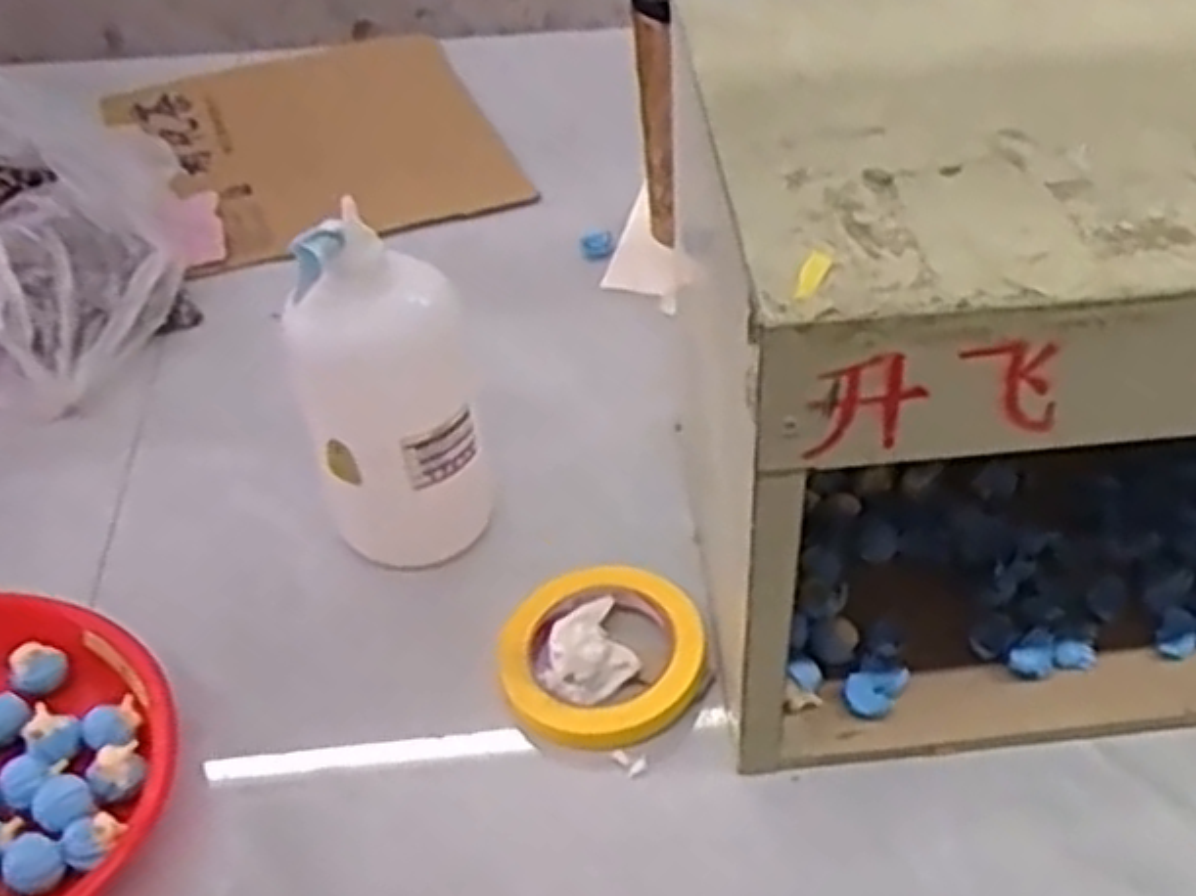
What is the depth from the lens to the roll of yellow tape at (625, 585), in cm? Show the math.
Edge pixels: (495, 658), (709, 658)
Physical size across the line of sight ~ 11.5 cm
Size in the image = 709 - 495 = 214 px
Focal length ~ 1250 px
Depth = focal length * physical size / size in the image = 1250 * 11.5 / 214 = 67.2 cm
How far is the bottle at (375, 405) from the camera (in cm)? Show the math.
Edge pixels: (349, 196), (415, 568)
Physical size across the line of sight ~ 21.0 cm
Size in the image = sqrt((415 - 349)**2 + (568 - 196)**2) = 378 px
Depth = focal length * physical size / size in the image = 1250 * 21.0 / 378 = 69.4 cm
